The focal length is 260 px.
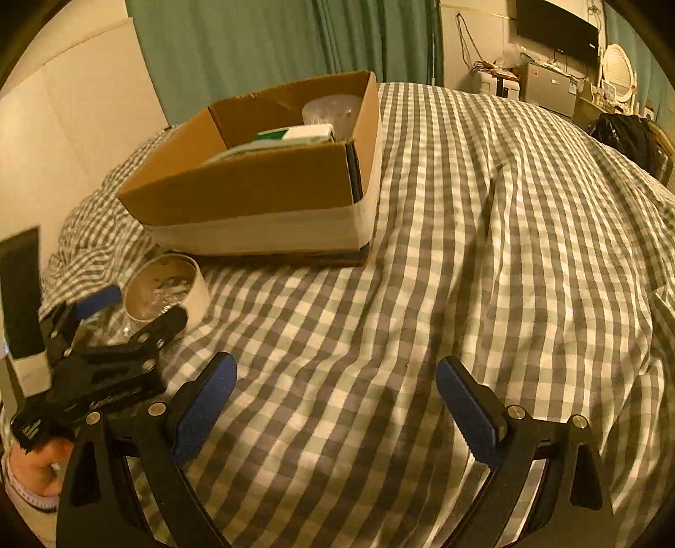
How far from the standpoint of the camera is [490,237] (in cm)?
16.8

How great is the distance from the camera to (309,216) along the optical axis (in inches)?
6.43

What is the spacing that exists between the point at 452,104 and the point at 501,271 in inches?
13.84

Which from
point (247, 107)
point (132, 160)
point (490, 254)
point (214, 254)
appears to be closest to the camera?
point (490, 254)

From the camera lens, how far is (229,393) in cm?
9.4

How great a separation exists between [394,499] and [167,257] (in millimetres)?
262

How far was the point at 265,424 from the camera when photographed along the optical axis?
129mm

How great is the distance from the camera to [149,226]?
0.627 feet

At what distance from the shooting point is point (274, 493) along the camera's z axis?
0.103 m

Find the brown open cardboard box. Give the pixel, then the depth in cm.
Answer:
(252, 185), 14.4 cm

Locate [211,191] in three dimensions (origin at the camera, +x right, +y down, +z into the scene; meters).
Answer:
(-0.083, -0.060, 0.151)

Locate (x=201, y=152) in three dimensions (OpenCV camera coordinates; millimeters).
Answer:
(-169, -162, 263)

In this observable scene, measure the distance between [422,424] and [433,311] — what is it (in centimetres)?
7.6

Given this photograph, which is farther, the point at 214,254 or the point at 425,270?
the point at 214,254

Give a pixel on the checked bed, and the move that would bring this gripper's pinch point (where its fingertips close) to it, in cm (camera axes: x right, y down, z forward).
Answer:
(485, 261), offset (10.4, -5.2, 3.3)

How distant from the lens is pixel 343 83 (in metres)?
0.222

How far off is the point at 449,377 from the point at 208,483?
144 millimetres

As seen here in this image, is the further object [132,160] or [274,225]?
[132,160]

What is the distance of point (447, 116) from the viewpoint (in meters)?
0.311
